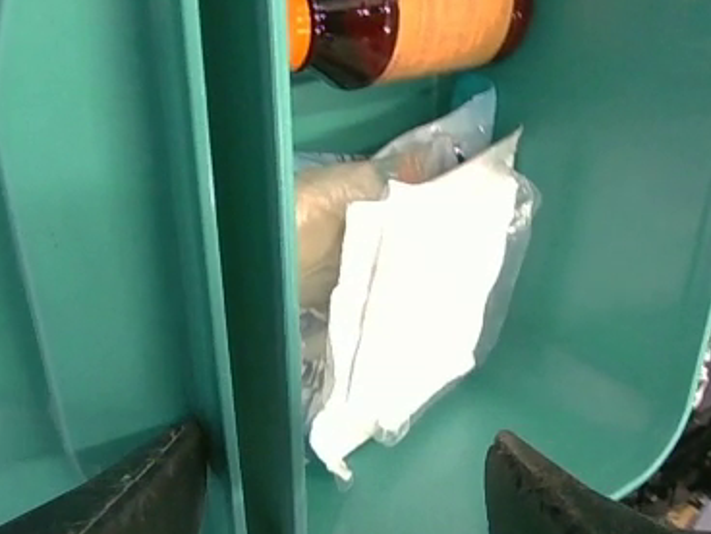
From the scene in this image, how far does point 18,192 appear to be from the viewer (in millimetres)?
128

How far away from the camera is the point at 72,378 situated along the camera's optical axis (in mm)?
128

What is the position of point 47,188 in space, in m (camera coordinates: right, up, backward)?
(-0.052, 0.013, -0.128)

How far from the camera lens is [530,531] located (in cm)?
10.0

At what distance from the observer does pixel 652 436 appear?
231 millimetres

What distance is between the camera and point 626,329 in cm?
24.3

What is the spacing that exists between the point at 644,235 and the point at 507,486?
14.3 cm

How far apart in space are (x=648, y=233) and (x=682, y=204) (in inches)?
0.54

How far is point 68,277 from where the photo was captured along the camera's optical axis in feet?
0.42

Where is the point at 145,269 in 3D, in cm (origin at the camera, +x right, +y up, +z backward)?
(-3.6, -0.1, -13.1)

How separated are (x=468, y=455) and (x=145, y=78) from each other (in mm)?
175

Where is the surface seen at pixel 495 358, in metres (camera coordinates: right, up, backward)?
(0.052, -0.034, -0.278)

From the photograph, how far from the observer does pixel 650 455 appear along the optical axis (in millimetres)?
229

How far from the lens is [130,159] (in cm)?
13.0

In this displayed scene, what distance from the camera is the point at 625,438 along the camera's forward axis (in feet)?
0.78

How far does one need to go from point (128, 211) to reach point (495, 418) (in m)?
0.17
